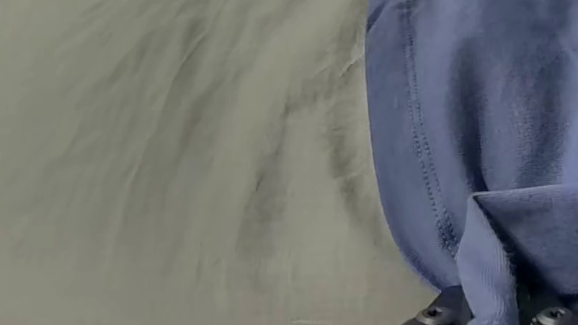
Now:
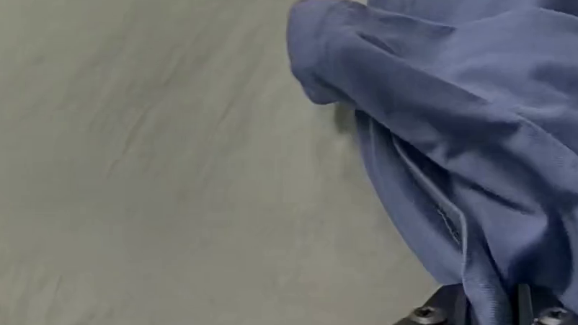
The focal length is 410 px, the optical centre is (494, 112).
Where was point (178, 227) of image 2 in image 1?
[290, 15]
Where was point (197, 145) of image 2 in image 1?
out of view
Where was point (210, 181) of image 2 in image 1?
out of view
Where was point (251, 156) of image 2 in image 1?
out of view
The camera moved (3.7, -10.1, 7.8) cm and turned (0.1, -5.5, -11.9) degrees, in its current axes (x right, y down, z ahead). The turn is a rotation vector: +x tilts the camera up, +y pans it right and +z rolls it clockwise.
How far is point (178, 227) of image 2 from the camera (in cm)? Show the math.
In image 1: (290, 15)
Lens distortion: too large to triangulate
Depth by eye ≈ 10.7 cm
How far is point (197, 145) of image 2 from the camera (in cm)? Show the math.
In image 1: out of view, so can't triangulate
Depth by eye ≈ 12.6 cm
